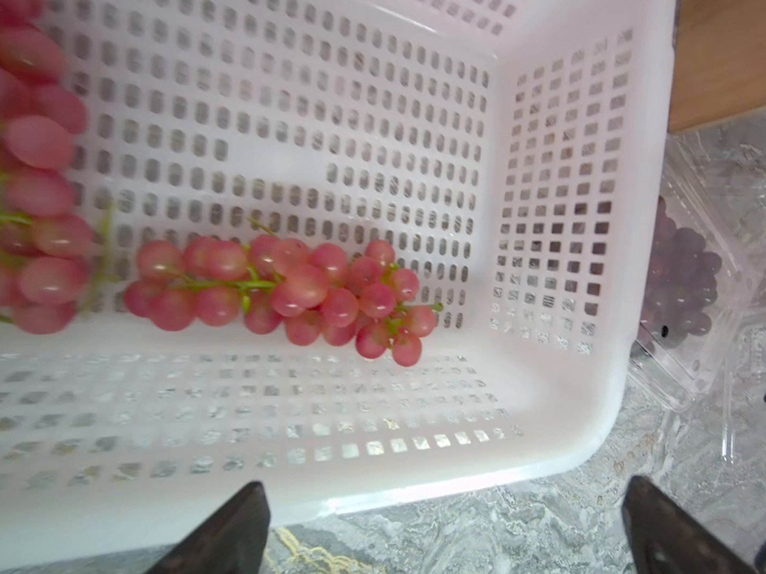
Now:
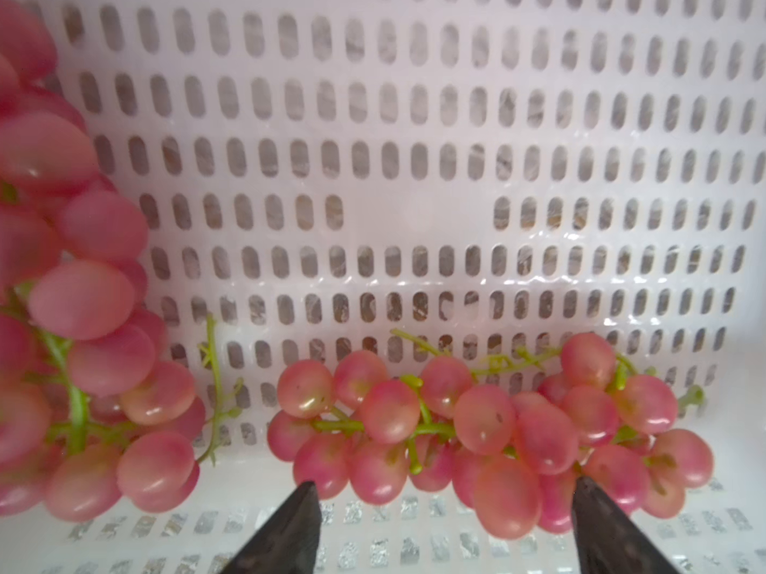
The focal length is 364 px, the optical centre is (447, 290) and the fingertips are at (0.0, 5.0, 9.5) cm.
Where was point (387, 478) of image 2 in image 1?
[224, 307]
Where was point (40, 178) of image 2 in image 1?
[31, 66]
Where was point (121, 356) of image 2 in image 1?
[54, 187]
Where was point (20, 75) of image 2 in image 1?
[29, 8]
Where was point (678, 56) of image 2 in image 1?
[428, 112]
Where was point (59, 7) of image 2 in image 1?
out of view
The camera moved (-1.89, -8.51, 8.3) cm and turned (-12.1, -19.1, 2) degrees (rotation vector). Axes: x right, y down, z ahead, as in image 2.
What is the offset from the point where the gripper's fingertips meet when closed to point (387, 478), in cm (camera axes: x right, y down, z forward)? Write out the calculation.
Same point in image 1: (224, 307)
Lens distortion: small
Corrected for the turn = (224, 307) rotated by (12.1, 19.1, -2) degrees = (365, 237)
Parallax in y = 237 - 478 = -241 px
Pixels from centre = 237 - 290 = -53 px
Depth = (focal length × move down - pixels from centre × move ahead) / parallax = (364 × (-8.51) - (-53) × 8.3) / (-241) = (-3097.64 - (-439.9)) / (-241) = -2657.74 / (-241) = 11.0 cm
Right of the camera ≈ -1.8 cm
Down from the camera ≈ 5.3 cm
From the fingertips = (right, down, depth) - fingertips = (-1.8, 5.3, 11.0) - (0.0, 5.0, 9.5) = (-1.8, 0.3, 1.5) cm
Would the fingertips close on that exact spot? maybe
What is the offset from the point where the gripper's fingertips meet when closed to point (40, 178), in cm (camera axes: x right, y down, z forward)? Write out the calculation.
Same point in image 1: (31, 66)
Lens distortion: small
Corrected for the turn = (31, 66) rotated by (12.1, 19.1, -2) degrees = (199, 38)
Parallax in x = 199 - 40 = 159 px
Pixels from centre = 199 - 447 = -248 px
Depth = (focal length × move right - pixels from centre × move ahead) / parallax = (364 × (-1.89) - (-248) × 8.3) / 159 = (-687.96 - (-2058.4)) / 159 = 1370.44 / 159 = 8.6 cm
Right of the camera ≈ -9.7 cm
Down from the camera ≈ -2.5 cm
From the fingertips = (right, down, depth) - fingertips = (-9.7, -2.5, 8.6) - (0.0, 5.0, 9.5) = (-9.7, -7.5, -0.9) cm
Would the fingertips close on that exact spot? no
